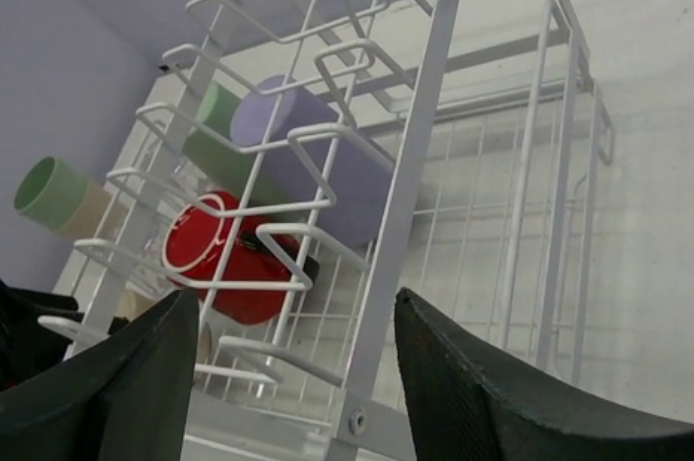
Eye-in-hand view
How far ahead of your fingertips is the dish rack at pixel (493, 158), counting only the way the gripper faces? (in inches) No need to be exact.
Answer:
The gripper's remaining advance to be level with the dish rack at pixel (493, 158) is 10 inches.
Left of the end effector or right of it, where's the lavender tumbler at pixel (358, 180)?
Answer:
Relative to my fingers, the lavender tumbler at pixel (358, 180) is on my right.
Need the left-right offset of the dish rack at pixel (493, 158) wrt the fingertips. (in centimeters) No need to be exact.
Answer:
Laterally, the dish rack at pixel (493, 158) lies away from the gripper tips by 16 centimeters to the right.
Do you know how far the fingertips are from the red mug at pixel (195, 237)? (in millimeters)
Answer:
From the fingertips, the distance to the red mug at pixel (195, 237) comes to 311 millimeters.
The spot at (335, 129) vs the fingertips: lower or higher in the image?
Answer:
In the image, the spot at (335, 129) appears higher than the fingertips.
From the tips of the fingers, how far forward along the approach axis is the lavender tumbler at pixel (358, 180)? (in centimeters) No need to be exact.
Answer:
Depth-wise, along the approach, the lavender tumbler at pixel (358, 180) lies in front of the fingers by 21 centimeters.
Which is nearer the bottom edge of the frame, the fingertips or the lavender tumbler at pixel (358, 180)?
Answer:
The fingertips are closer to the bottom edge than the lavender tumbler at pixel (358, 180).
